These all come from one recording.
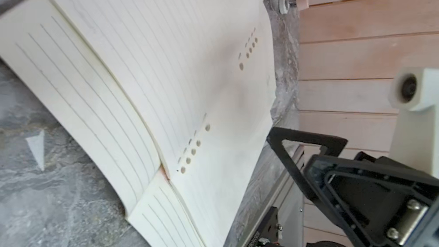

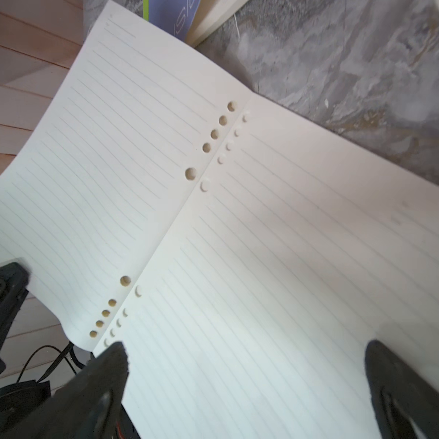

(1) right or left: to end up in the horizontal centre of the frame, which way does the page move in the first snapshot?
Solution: right
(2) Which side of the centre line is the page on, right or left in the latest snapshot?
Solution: left
